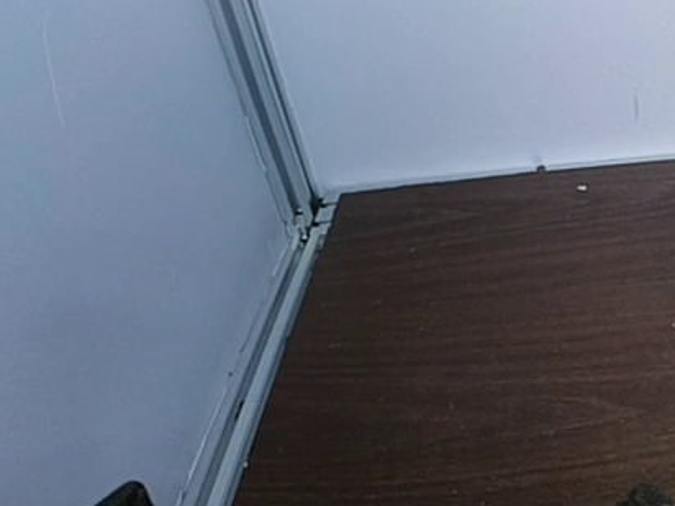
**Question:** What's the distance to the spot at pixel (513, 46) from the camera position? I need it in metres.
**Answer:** 0.405 m.

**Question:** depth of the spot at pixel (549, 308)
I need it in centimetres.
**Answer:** 30.8 cm.

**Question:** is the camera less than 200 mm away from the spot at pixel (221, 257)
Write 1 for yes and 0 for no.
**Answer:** 0

